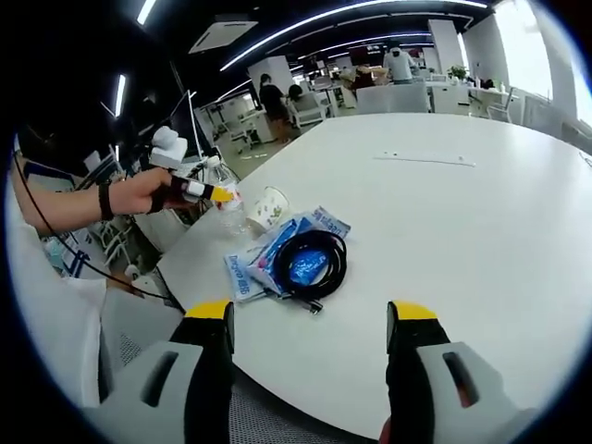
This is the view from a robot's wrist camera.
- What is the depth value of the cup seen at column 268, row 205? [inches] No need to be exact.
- 15 in
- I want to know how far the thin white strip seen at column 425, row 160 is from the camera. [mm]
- 433 mm
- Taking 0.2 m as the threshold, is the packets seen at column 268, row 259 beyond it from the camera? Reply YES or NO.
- YES
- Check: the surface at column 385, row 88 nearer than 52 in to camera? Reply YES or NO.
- YES
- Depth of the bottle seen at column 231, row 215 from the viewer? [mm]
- 381 mm
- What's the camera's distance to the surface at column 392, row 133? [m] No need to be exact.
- 0.64 m
